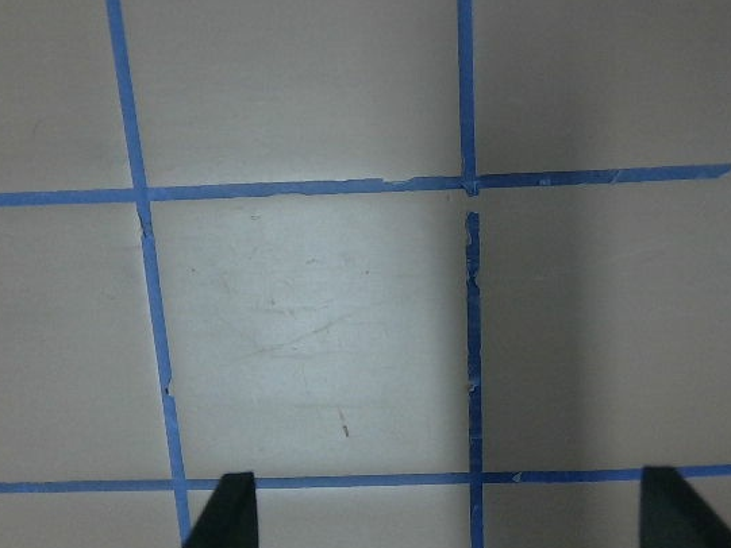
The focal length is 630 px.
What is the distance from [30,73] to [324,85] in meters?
0.21

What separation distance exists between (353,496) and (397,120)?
11.94 inches

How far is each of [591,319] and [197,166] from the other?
0.32 metres

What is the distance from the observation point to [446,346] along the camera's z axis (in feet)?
1.58

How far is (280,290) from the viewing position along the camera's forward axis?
48.1 cm

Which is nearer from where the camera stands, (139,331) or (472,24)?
(472,24)

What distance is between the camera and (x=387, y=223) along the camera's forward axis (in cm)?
46.3

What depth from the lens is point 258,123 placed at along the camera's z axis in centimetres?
45.1

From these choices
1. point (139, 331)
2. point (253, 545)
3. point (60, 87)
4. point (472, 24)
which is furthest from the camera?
point (139, 331)

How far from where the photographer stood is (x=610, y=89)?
42.9 centimetres

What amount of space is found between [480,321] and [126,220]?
277mm

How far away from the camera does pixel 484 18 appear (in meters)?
0.42

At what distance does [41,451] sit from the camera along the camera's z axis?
528 mm

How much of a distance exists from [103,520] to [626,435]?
1.430 ft

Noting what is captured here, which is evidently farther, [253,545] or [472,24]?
[472,24]

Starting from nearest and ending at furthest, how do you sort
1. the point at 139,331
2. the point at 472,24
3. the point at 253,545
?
the point at 253,545 < the point at 472,24 < the point at 139,331

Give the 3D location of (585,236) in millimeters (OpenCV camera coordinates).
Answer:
(162, -27, 455)

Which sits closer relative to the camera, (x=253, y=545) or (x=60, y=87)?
(x=253, y=545)

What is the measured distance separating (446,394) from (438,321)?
0.06 meters

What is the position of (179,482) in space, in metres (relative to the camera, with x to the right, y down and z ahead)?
(-0.153, 0.171, 0.527)

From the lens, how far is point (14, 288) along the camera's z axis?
19.48 inches

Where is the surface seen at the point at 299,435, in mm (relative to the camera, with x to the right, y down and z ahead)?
(-53, 129, 510)

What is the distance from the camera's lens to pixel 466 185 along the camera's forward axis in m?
0.45
